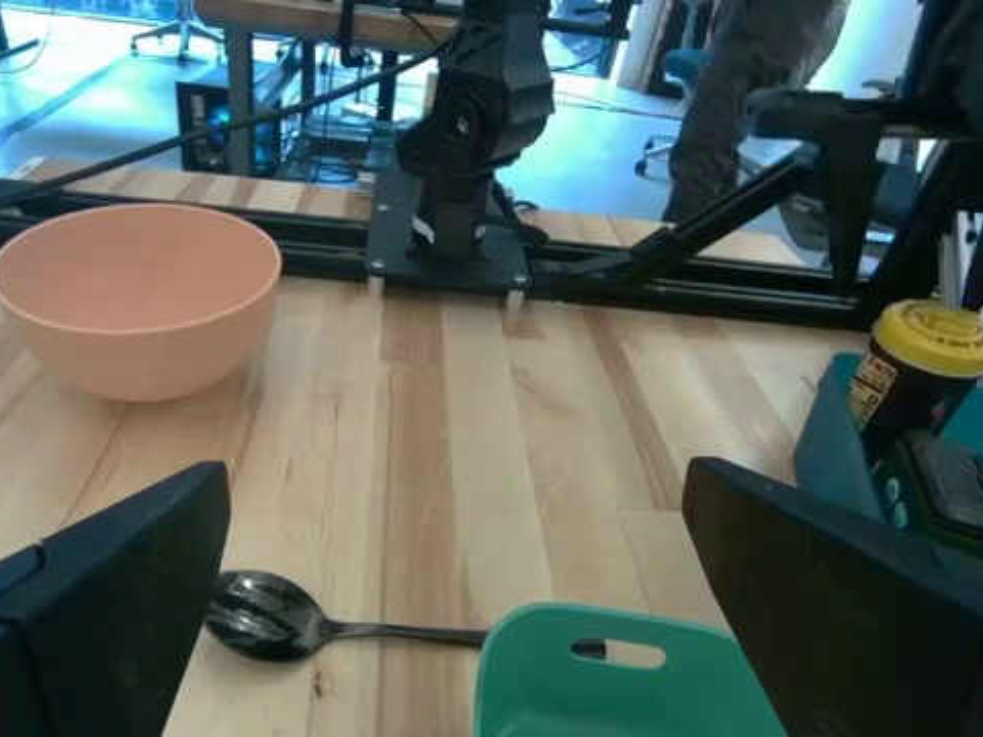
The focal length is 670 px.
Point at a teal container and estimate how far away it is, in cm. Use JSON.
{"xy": [560, 695], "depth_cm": 24.2}
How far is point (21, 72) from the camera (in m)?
3.732
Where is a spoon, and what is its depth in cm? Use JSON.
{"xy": [269, 623], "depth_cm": 25.9}
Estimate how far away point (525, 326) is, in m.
0.491
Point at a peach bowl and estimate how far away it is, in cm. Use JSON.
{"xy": [132, 285], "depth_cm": 41.7}
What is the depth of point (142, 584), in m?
0.077
